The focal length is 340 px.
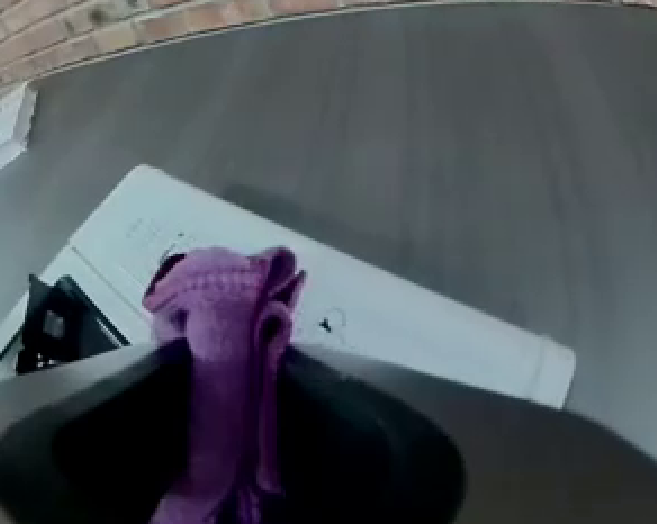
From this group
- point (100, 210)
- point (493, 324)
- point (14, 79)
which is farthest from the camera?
point (14, 79)

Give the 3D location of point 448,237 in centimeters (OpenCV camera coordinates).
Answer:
(8.4, -1.5, 24.3)

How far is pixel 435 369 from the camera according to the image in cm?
12.9

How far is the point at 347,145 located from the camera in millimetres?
289

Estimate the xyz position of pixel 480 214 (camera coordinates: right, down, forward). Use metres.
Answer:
(0.109, -0.030, 0.245)

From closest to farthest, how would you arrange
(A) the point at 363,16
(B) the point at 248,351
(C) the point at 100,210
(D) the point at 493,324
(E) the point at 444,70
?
(B) the point at 248,351
(D) the point at 493,324
(C) the point at 100,210
(E) the point at 444,70
(A) the point at 363,16

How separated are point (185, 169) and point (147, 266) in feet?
0.583

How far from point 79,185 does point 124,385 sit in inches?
14.56

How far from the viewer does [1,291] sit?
27.1cm

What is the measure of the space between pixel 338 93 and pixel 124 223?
24.6 centimetres

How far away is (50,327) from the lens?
145mm

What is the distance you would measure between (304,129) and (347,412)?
27.6 centimetres

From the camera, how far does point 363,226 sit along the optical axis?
0.256 m

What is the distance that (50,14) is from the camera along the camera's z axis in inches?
15.11

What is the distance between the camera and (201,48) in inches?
16.32

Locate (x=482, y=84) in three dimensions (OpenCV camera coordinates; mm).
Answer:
(154, -157, 295)

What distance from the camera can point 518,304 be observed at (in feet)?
0.712

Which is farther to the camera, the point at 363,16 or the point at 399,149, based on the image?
the point at 363,16

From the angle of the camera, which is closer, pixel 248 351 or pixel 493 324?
pixel 248 351

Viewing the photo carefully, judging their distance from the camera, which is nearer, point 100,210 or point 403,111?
point 100,210

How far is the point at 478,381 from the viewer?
0.126 metres

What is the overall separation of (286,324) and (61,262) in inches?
6.55

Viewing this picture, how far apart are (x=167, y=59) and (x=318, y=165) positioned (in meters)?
0.354
